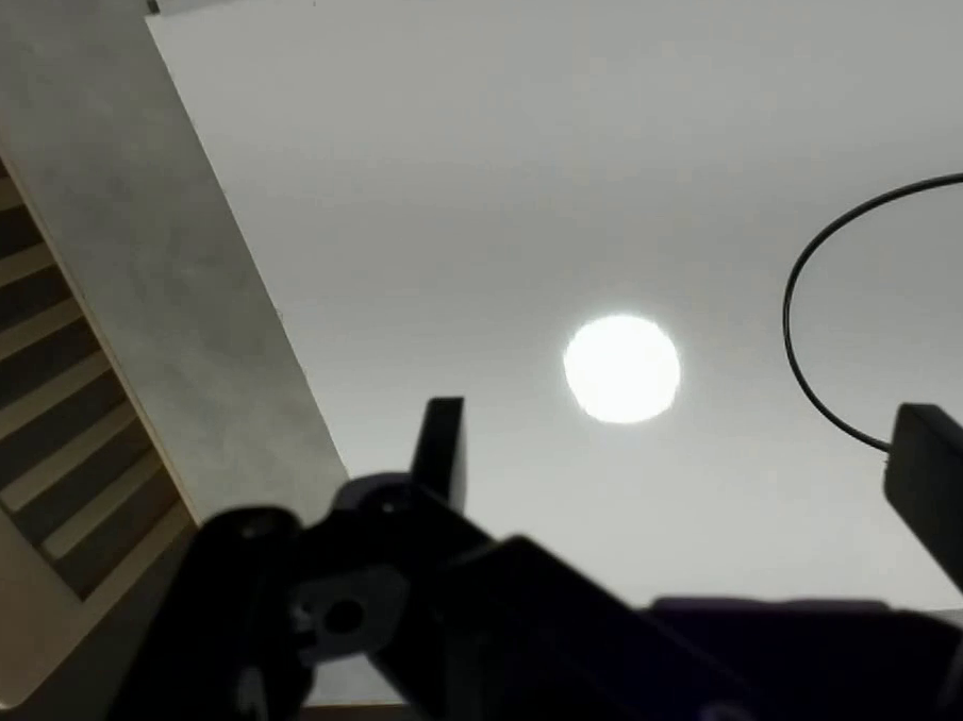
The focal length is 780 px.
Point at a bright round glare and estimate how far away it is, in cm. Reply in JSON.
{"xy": [620, 363], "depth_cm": 58.7}
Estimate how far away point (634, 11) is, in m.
0.463
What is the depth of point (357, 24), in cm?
48.5
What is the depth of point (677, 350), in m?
0.576
